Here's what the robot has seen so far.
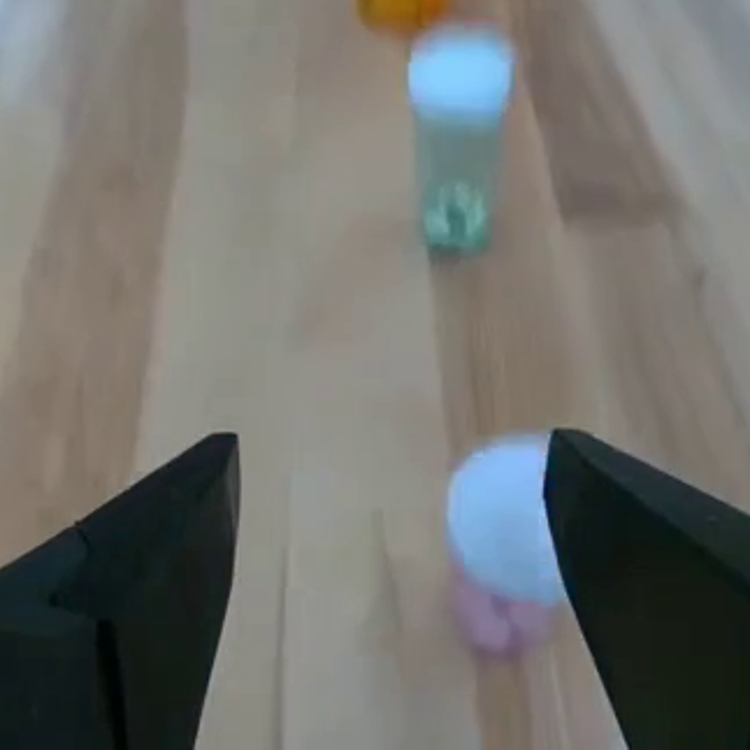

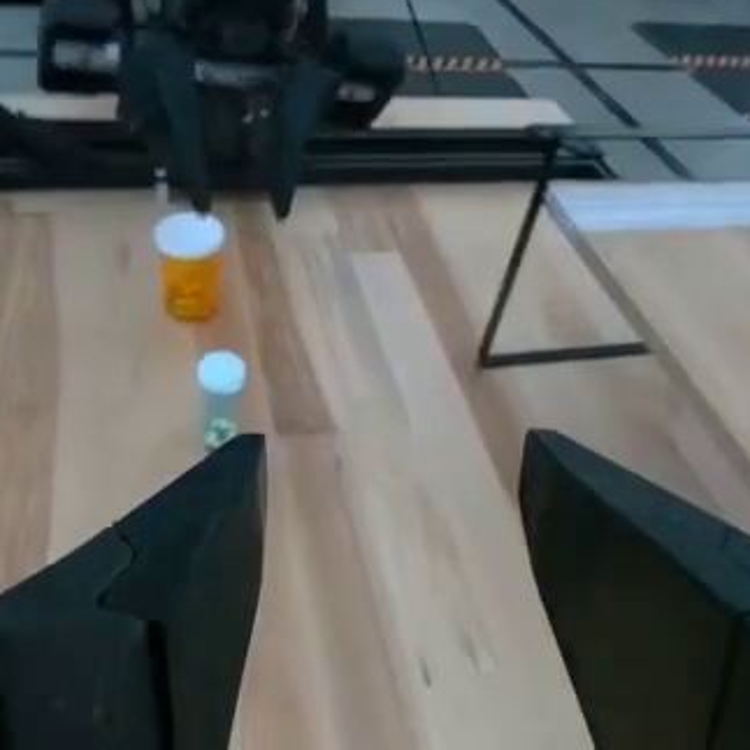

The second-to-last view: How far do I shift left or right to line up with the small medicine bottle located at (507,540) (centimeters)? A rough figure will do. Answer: right: 2
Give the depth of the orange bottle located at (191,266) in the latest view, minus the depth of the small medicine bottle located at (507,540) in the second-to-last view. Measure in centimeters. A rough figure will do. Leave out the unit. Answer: 38
